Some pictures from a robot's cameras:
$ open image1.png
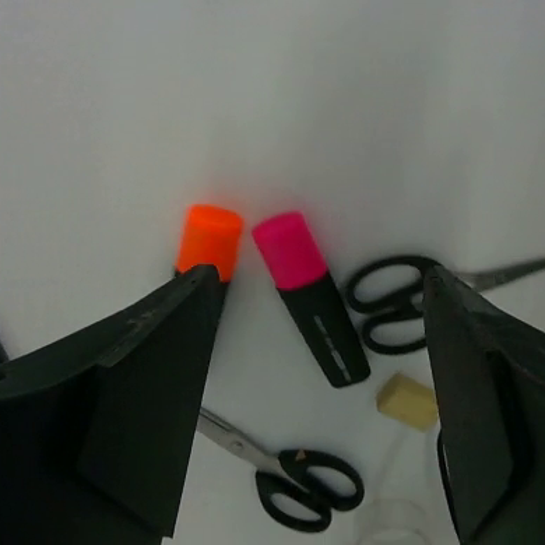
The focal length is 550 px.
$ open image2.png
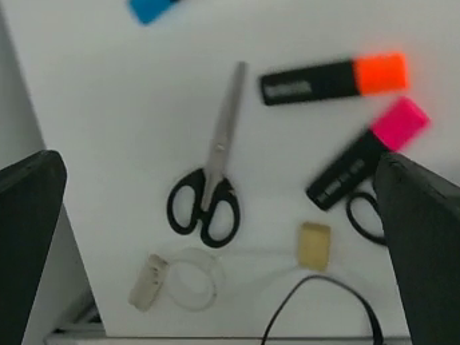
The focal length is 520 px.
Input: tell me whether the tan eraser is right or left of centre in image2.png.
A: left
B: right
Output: B
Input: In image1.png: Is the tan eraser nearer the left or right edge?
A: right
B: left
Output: A
